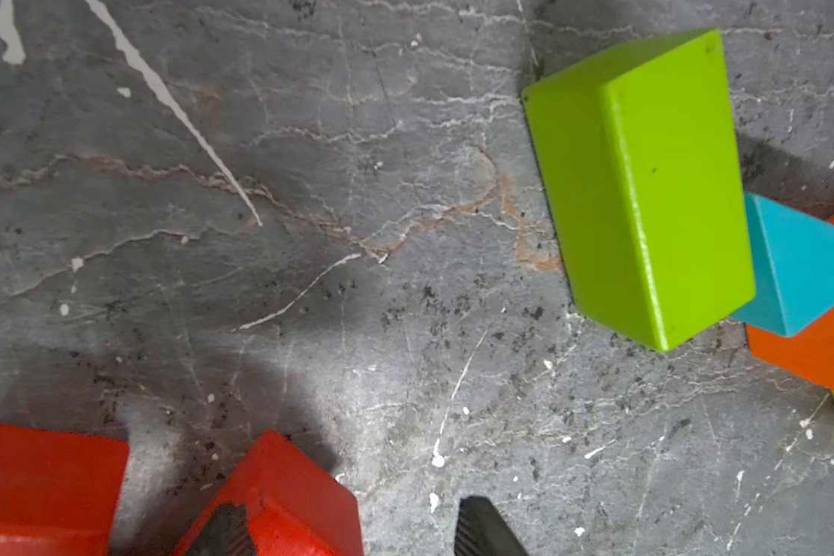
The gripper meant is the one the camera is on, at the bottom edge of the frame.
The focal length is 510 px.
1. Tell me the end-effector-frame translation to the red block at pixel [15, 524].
0.058 metres left / 0.010 metres up / 0.005 metres back
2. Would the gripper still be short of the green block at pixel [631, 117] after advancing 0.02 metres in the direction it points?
Yes
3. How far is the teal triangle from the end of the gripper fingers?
0.126 metres
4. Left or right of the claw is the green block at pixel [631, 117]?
Right
